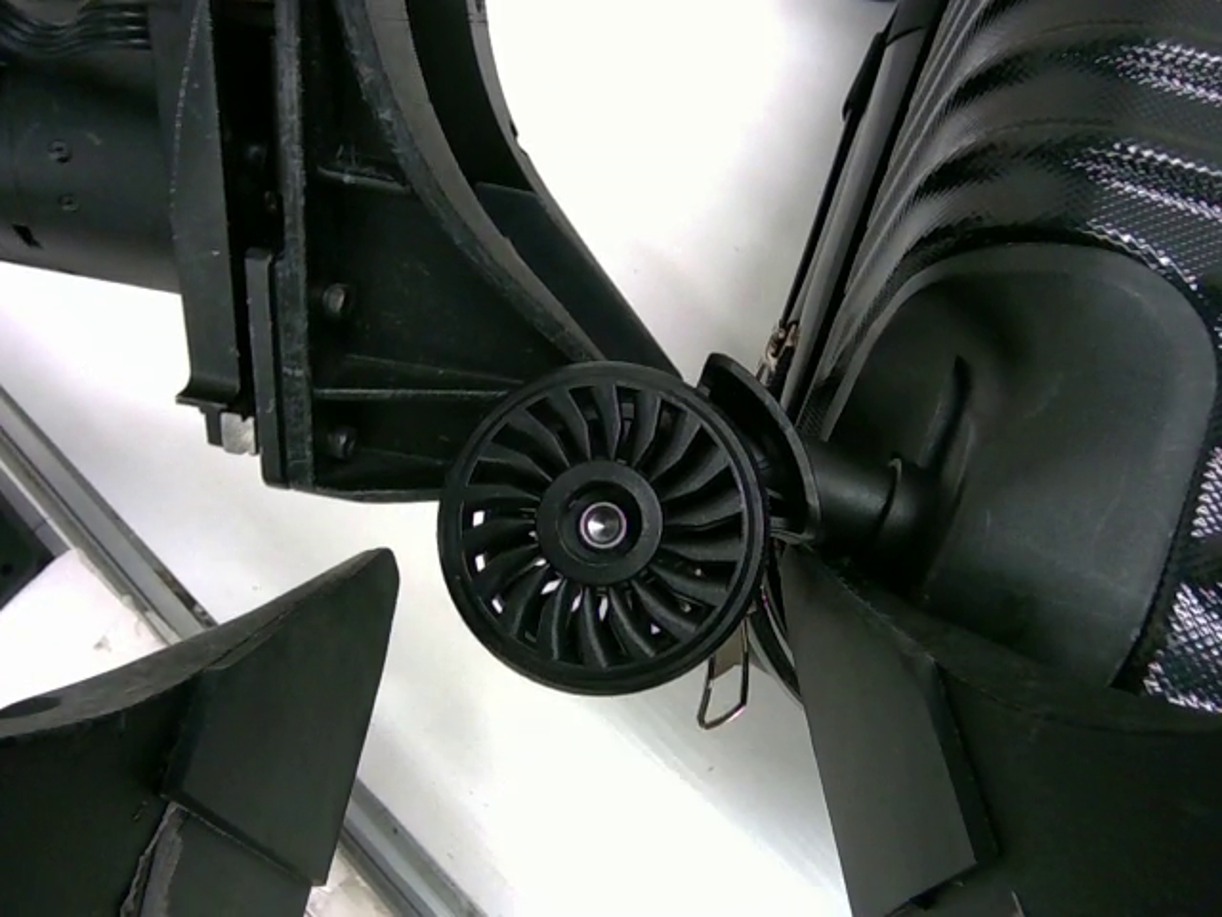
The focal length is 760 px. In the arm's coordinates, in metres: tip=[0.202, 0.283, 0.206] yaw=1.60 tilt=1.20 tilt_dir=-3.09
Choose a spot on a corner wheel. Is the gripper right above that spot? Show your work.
Corner wheel: at (604, 526)
Where the gripper would land: (588, 561)
Offset right in the picture ≈ 0.006 m
Offset up in the picture ≈ 0.002 m
Picture right, in the arm's axes = (cos(yaw), sin(yaw)) = (cos(1.60), sin(1.60)) = (-0.029, 1.000)
Picture up, in the arm's axes = (-sin(yaw), cos(yaw)) = (-1.000, -0.029)
Move = offset right × picture right + offset up × picture up = 0.006 × (-0.029, 1.000) + 0.002 × (-1.000, -0.029) = (-0.002, 0.006) m
Target = tip + move = (0.202, 0.283) + (-0.002, 0.006) = (0.200, 0.289) m
Distance to move = √((-0.002)² + 0.006²) = 0.006 m
Lined up (within 0.02 m)? 0.006 < 0.02, so yes
